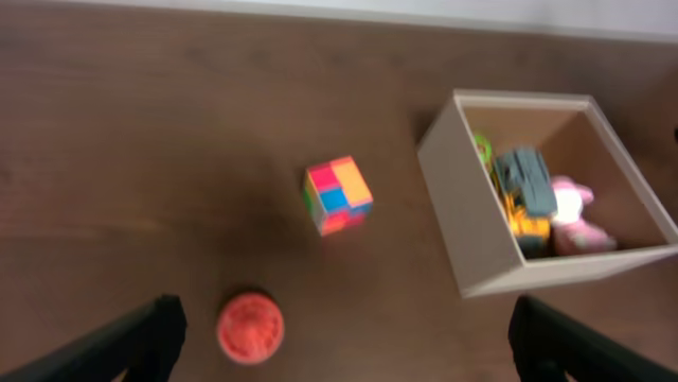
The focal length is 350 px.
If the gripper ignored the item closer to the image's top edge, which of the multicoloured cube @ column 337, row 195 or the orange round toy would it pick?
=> the orange round toy
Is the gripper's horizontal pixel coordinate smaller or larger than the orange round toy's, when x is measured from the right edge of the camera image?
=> smaller
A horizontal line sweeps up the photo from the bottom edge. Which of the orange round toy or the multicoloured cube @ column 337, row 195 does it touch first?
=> the orange round toy
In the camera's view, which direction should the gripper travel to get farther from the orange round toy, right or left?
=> right
